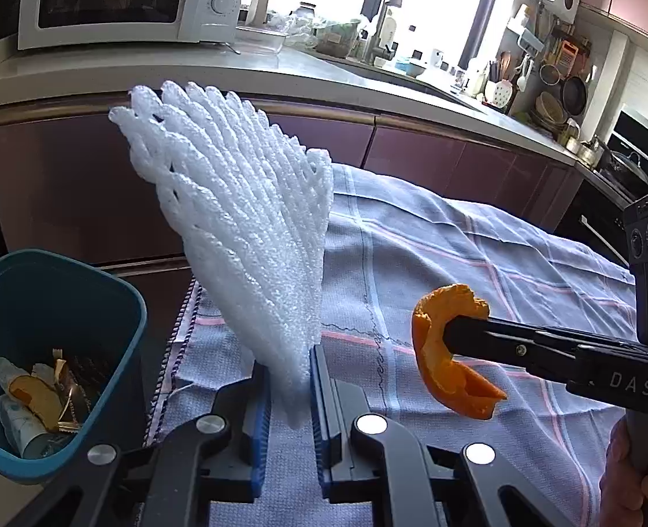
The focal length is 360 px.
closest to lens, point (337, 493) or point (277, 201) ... point (337, 493)
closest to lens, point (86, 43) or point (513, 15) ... point (86, 43)
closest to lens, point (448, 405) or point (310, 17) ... point (448, 405)
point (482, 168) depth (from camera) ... 99.3 centimeters
